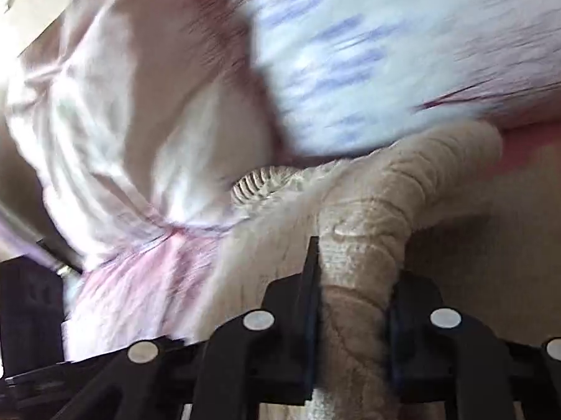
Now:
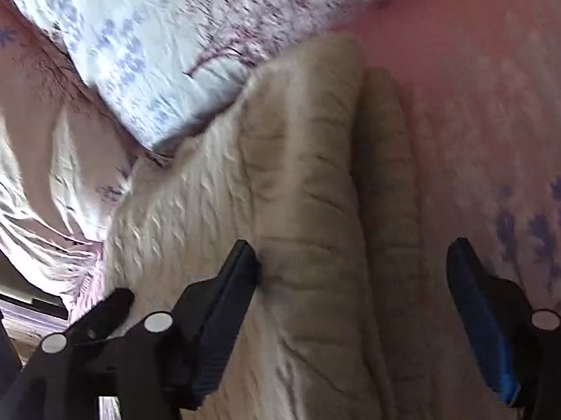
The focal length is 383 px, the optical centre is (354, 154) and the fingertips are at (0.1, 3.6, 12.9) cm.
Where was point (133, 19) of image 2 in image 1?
[396, 27]
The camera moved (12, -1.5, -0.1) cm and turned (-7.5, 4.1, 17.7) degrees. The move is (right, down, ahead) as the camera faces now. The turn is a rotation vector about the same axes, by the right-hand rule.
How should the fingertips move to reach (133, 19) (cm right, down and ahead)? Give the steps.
Same point in image 1: (396, 27)
Lens distortion: too large to triangulate
Estimated depth ≈ 20.1 cm
Right of the camera ≈ -13.9 cm
Down from the camera ≈ -8.5 cm
From the fingertips = (right, down, depth) - fingertips = (-13.9, -8.5, 20.1) - (0.1, 3.6, 12.9) = (-14.0, -12.1, 7.2) cm
Between the fingers? no
